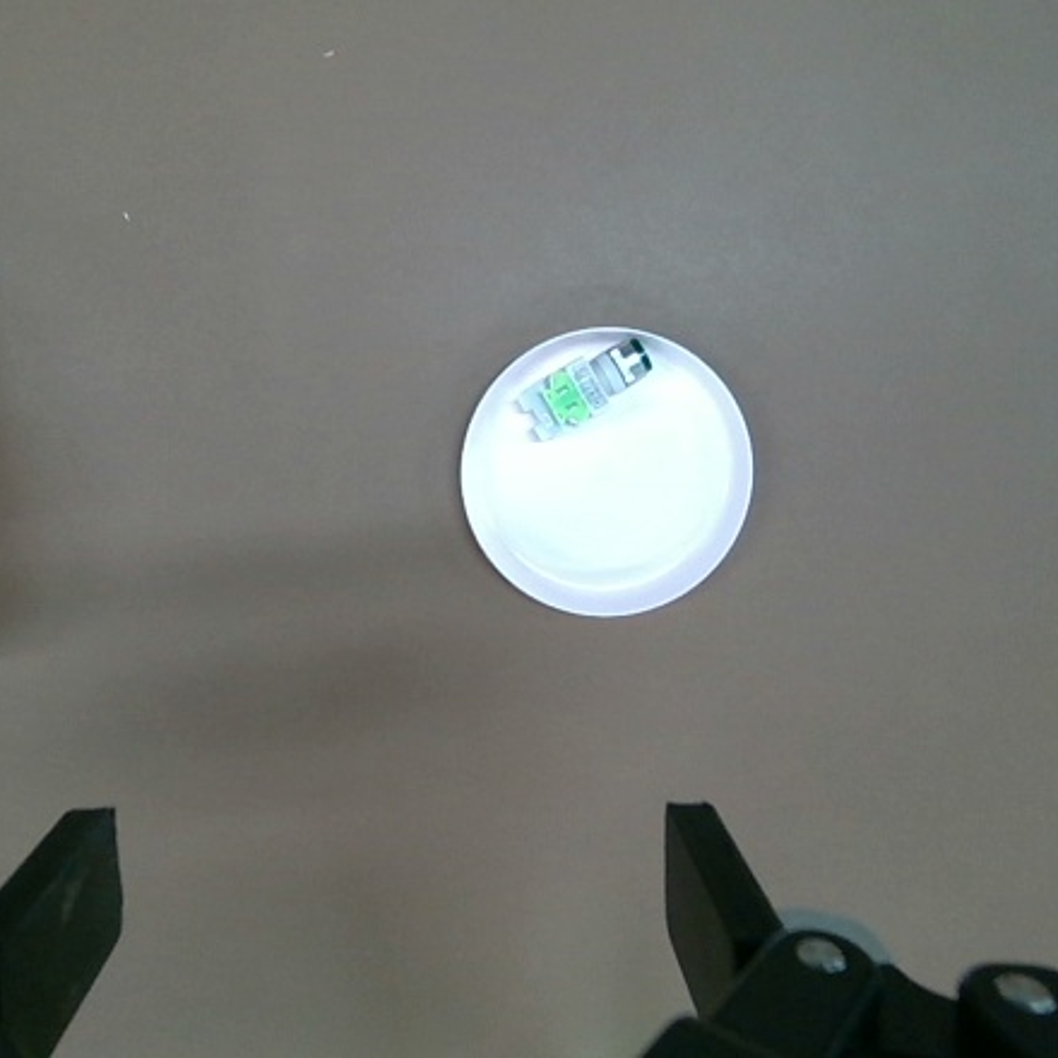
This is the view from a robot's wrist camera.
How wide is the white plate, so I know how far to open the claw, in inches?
About 7.2 inches across.
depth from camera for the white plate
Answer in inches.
I'd estimate 24.0 inches.
